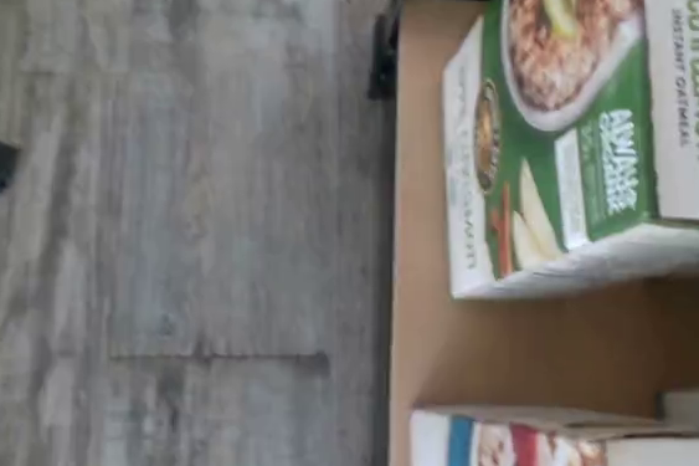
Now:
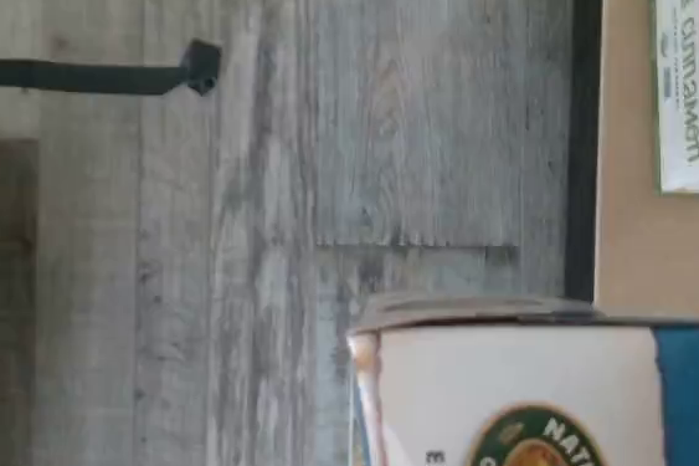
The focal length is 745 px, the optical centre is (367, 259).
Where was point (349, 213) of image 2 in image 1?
[149, 321]
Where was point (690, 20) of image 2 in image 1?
[465, 133]
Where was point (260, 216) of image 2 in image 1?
[48, 325]
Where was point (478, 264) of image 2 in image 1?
[287, 374]
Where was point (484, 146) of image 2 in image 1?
[296, 253]
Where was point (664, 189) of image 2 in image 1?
[455, 295]
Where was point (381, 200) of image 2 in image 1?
[186, 308]
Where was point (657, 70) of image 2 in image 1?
[446, 180]
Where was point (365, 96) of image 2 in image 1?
[172, 199]
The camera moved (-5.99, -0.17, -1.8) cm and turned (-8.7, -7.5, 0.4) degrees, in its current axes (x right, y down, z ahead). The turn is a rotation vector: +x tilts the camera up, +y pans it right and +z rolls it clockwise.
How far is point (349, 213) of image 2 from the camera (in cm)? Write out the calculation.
Match in image 1: (149, 321)
Lens distortion: small
Corrected for the turn = (149, 321) rotated by (8.7, 7.5, -0.4) degrees = (252, 208)
Disparity in x = 252 - 349 = -97 px
Pixels from centre = 252 - 367 = -115 px
Depth = (focal length * move right - pixels from centre * move ahead) / disparity = (745 * (-5.99) - (-115) * (-1.8)) / (-97) = (-4462.55 - 207) / (-97) = -4669.55 / (-97) = 48.1 cm
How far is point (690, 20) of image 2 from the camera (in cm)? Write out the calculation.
Match in image 1: (465, 133)
Lens distortion: small
Corrected for the turn = (465, 133) rotated by (8.7, 7.5, -0.4) degrees = (571, 6)
Disparity in x = 571 - 690 = -119 px
Pixels from centre = 571 - 367 = 204 px
Depth = (focal length * move right - pixels from centre * move ahead) / disparity = (745 * (-5.99) - 204 * (-1.8)) / (-119) = (-4462.55 - (-367.2)) / (-119) = -4095.35 / (-119) = 34.4 cm
